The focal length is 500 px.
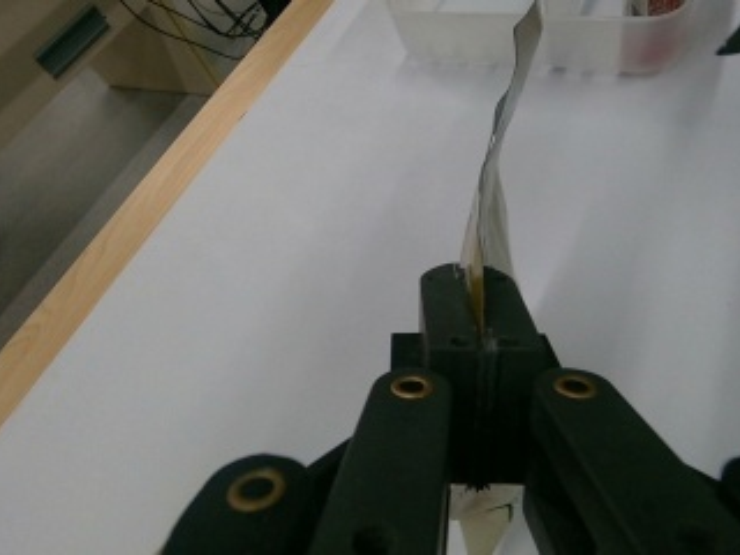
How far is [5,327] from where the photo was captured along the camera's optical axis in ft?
4.507

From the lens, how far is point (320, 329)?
311mm

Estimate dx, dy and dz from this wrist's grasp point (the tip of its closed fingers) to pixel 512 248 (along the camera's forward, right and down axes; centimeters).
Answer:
(18.4, 6.7, -2.5)

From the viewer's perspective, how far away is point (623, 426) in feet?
0.202

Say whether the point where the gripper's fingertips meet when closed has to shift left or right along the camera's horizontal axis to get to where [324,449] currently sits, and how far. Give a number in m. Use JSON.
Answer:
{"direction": "left", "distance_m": 0.042}

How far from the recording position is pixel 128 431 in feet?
1.045

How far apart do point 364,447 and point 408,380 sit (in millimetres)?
16

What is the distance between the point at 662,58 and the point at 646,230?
0.137 m

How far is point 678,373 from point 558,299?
69 mm

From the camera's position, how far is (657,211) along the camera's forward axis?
277 mm

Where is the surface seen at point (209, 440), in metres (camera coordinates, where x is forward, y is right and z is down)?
(0.295, -0.091, 0.094)

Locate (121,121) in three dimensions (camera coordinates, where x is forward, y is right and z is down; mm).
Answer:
(1761, -836, -528)

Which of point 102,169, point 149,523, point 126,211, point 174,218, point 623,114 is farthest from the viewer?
point 102,169

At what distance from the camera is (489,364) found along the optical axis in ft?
0.262

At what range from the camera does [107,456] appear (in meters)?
0.313

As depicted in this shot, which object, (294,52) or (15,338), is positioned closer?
(15,338)

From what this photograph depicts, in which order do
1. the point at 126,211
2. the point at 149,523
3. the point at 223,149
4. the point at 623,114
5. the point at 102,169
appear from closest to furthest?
the point at 149,523
the point at 623,114
the point at 223,149
the point at 126,211
the point at 102,169

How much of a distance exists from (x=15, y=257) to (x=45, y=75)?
0.555m

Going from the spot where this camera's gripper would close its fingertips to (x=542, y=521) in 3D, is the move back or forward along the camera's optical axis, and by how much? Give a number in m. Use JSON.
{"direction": "back", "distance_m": 0.041}

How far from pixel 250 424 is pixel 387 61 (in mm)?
320

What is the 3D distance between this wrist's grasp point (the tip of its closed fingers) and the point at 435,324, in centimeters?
2.5

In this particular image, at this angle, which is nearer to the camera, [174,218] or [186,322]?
[186,322]

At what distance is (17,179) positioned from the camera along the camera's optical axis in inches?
69.04

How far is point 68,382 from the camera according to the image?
0.355 metres

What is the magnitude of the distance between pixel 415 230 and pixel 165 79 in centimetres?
167.1

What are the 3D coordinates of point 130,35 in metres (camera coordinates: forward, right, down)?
(1.606, -0.736, -0.748)

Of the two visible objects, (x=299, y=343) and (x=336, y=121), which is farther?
(x=336, y=121)
